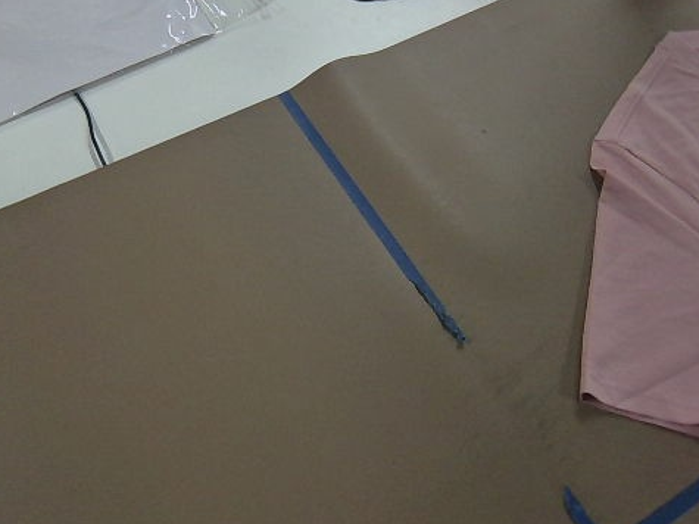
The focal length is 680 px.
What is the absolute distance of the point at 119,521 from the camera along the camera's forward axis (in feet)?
1.315

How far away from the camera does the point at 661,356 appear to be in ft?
1.510

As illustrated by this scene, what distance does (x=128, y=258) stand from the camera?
48.3 centimetres

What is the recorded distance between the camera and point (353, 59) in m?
0.580

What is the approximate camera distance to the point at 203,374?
445 millimetres

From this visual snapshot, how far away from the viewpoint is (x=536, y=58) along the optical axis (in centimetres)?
58.9

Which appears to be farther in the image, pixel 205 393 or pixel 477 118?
pixel 477 118

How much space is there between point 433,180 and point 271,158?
4.96 inches

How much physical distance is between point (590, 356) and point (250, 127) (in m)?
0.304

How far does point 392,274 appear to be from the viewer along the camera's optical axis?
0.483 m

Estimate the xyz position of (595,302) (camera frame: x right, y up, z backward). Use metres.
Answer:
(0.170, -0.028, -0.479)

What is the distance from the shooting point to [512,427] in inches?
17.14

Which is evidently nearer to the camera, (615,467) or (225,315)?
(615,467)

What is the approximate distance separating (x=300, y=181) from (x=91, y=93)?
303 mm

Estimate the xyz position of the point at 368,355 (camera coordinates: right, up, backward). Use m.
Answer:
(0.013, -0.061, -0.454)

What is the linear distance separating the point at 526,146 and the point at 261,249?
226 mm

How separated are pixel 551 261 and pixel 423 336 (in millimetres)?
112

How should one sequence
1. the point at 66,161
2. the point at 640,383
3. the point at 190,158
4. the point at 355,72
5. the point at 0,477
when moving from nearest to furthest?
the point at 0,477
the point at 640,383
the point at 190,158
the point at 355,72
the point at 66,161

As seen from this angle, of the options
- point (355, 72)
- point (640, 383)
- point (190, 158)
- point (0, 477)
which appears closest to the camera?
point (0, 477)

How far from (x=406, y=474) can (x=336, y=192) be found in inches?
8.25

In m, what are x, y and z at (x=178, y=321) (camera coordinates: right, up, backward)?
(-0.115, -0.040, -0.461)

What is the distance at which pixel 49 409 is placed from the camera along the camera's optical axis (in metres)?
0.430

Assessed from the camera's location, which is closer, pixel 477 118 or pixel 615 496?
pixel 615 496
